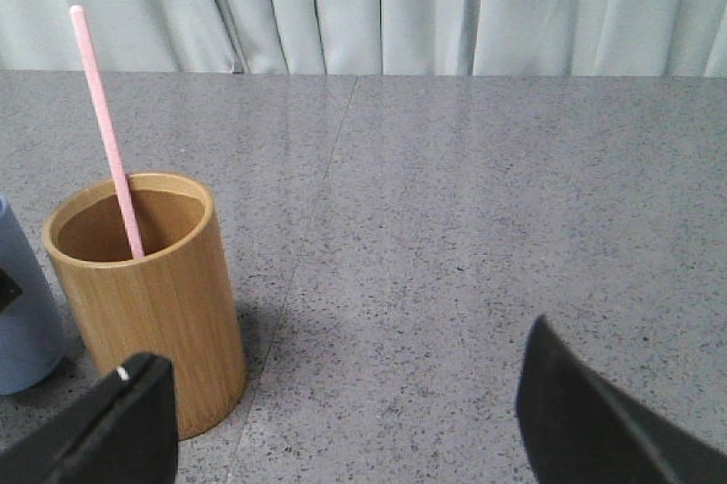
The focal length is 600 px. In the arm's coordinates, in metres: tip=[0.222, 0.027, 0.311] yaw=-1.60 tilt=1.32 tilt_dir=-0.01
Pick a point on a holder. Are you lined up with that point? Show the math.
Holder: pixel (157, 302)
Going straight down, the gripper lands: below the image
Gap right in the image ≈ -0.093 m
Gap up in the image ≈ 0.134 m
Image right, in the arm's axes = (cos(yaw), sin(yaw)) = (cos(-1.60), sin(-1.60)) = (-0.029, -1.000)
Image up, in the arm's axes = (-sin(yaw), cos(yaw)) = (1.000, -0.029)
Move = gap right * image right + gap up * image up = -0.093 * (-0.029, -1.000) + 0.134 * (1.000, -0.029) = (0.137, 0.089) m
Target = tip + move = (0.222, 0.027) + (0.137, 0.089) = (0.359, 0.116) m
Length of the move = sqrt(0.137^2 + 0.089^2) = 0.163 m
Lined up (within 0.02 m)? 0.163 >= 0.02, so no
